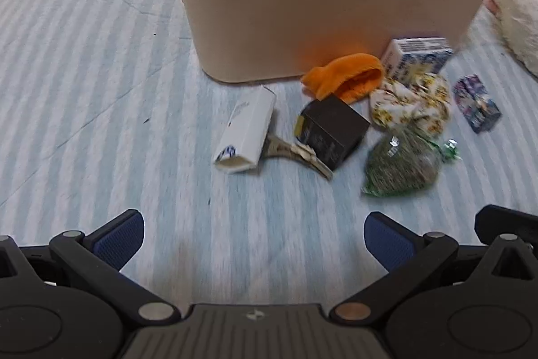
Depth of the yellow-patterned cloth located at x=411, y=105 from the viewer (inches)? 9.4
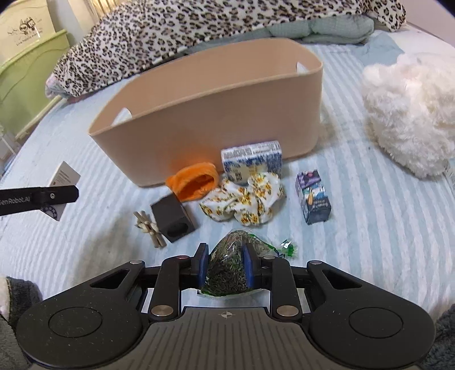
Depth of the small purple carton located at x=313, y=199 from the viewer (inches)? 7.7
